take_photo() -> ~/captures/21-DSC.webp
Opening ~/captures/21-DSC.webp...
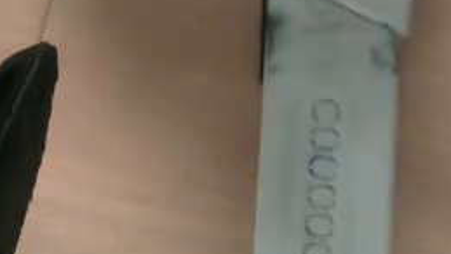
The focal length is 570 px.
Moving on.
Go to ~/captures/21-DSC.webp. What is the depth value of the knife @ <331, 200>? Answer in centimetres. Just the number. 18.2
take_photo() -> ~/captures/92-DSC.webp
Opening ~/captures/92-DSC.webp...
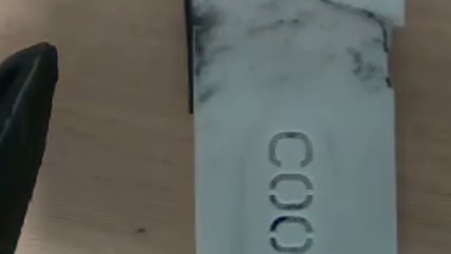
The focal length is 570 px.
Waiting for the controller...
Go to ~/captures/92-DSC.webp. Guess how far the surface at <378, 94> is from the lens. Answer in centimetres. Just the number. 12.6
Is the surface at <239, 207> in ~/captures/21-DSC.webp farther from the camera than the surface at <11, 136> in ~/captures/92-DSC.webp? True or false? True.
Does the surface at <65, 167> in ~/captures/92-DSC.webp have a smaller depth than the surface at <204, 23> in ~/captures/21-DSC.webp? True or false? True.
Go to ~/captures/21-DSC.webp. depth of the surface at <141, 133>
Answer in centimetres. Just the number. 19.5
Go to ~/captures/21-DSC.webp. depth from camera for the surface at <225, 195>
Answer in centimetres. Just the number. 19.3
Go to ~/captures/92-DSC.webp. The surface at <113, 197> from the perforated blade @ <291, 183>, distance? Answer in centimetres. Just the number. 4.2
